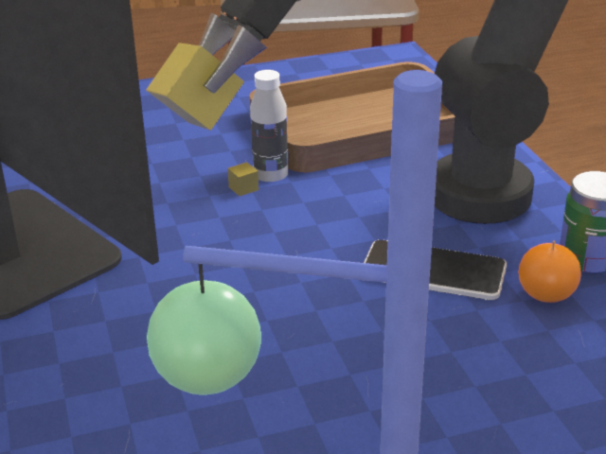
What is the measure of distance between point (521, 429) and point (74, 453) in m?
0.395

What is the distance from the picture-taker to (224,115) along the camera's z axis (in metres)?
1.430

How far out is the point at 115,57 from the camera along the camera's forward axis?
2.622ft

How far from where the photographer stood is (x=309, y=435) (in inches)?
35.04

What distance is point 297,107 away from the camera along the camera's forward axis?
1443mm

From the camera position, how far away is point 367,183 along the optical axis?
4.139 ft

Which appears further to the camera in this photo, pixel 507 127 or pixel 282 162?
pixel 282 162

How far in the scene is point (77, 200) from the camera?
95.6 centimetres

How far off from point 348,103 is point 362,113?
1.42 inches

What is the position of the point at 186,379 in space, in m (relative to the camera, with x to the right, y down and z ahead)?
(-0.066, 0.086, 0.565)

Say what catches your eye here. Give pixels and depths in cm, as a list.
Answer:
- ball (204, 338): 55.7 cm
- cube (189, 88): 100.2 cm

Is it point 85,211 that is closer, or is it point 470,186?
point 85,211

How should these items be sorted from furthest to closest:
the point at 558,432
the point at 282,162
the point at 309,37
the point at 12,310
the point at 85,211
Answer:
1. the point at 309,37
2. the point at 282,162
3. the point at 12,310
4. the point at 85,211
5. the point at 558,432

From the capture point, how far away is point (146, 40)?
10.858ft

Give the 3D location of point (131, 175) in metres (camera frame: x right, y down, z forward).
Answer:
(-0.147, -0.044, 0.856)

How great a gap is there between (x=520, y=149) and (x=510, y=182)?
15.4 centimetres

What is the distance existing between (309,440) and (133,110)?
12.81 inches

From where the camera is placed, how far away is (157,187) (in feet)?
4.139
